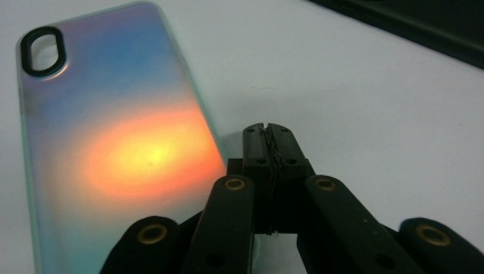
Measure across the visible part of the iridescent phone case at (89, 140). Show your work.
Real span ≈ 8.3 cm
Endpoints: (24, 147), (209, 128)
Span in pixels = √((209 − 24)² + (147 − 128)²) = 186 px
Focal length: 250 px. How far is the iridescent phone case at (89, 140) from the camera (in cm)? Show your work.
Distance = focal length × real span / span in pixels = 250 × 8.3 / 186 = 11.2 cm
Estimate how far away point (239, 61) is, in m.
0.136
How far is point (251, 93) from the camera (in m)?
0.128
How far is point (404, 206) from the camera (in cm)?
10.8
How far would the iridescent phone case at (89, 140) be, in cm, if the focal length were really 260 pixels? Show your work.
Distance = focal length × real span / span in pixels = 260 × 8.3 / 186 = 11.6 cm
